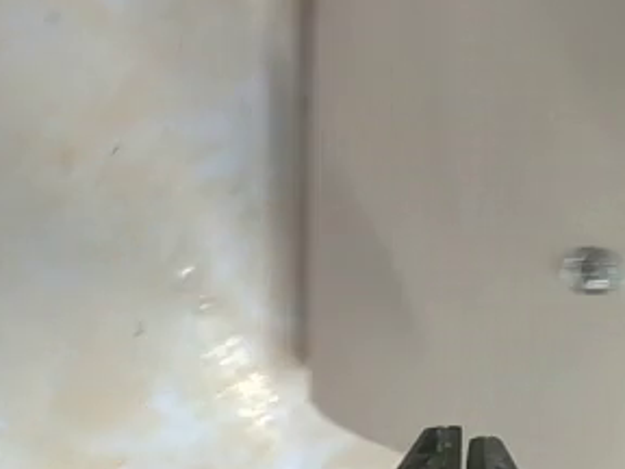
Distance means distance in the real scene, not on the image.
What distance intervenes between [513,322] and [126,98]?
0.241 feet

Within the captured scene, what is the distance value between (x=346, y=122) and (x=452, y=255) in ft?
0.10

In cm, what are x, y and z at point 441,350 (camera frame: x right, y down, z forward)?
(2.4, 2.2, 17.2)

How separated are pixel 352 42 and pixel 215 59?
22 mm

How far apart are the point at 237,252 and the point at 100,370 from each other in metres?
0.03

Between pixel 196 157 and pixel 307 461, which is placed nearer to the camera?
pixel 196 157

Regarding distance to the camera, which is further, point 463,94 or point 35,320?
point 35,320

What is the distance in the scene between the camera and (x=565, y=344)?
157 millimetres

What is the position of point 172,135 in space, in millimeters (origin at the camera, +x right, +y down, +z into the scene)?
(-23, -16, 165)

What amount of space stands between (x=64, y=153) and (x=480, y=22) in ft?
0.23

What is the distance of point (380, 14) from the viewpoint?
15.3 cm

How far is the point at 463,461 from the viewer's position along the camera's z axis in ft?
0.43

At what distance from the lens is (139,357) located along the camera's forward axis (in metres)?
0.19

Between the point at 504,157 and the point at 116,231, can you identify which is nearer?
the point at 504,157

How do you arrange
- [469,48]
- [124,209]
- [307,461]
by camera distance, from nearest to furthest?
[469,48], [124,209], [307,461]

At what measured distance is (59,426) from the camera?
0.19m

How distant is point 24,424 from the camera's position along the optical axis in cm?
18.4

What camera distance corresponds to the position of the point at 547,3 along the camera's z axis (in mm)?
135

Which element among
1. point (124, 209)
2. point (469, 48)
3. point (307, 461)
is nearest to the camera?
point (469, 48)

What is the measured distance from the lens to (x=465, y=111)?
0.15m

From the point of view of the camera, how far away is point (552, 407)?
164 mm

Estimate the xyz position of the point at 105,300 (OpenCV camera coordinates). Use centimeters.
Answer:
(-3.7, 1.2, 17.6)
